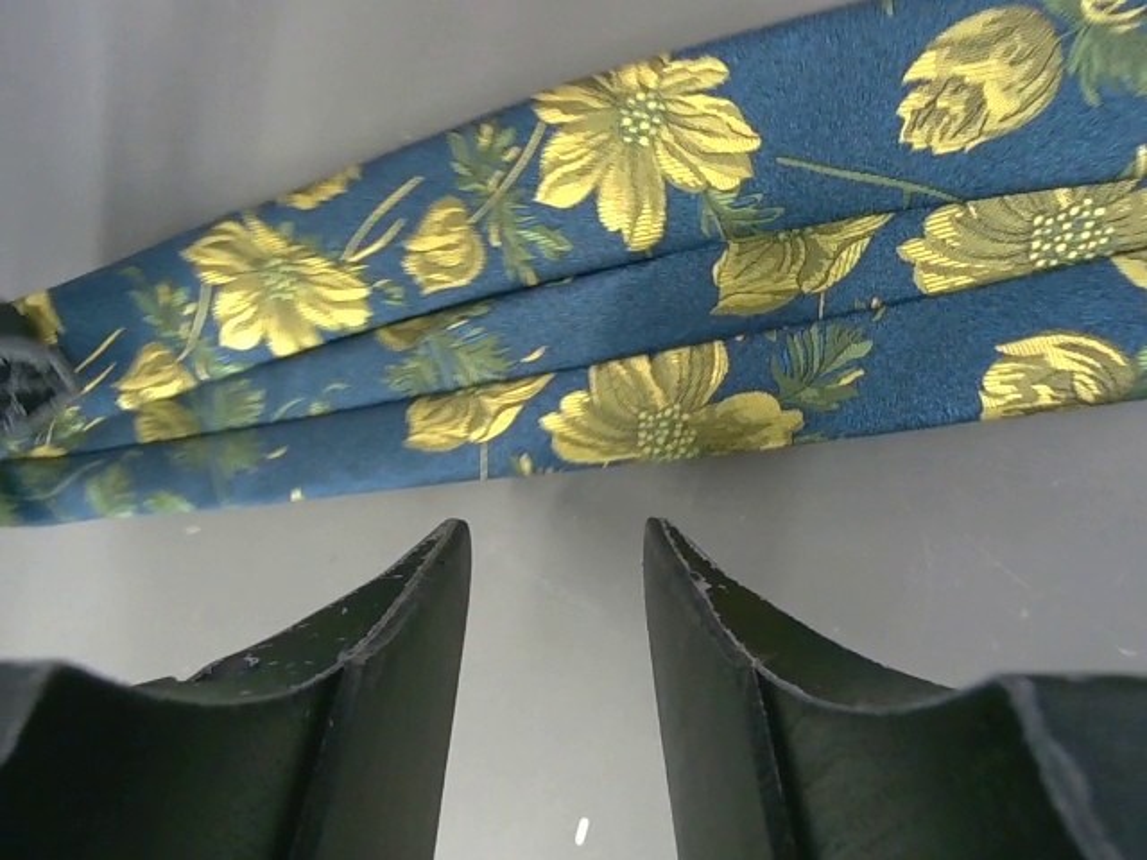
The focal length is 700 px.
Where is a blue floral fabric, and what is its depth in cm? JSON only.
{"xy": [862, 219], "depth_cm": 12.7}
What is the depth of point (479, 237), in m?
0.148
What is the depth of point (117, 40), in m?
0.177
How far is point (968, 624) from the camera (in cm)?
14.3
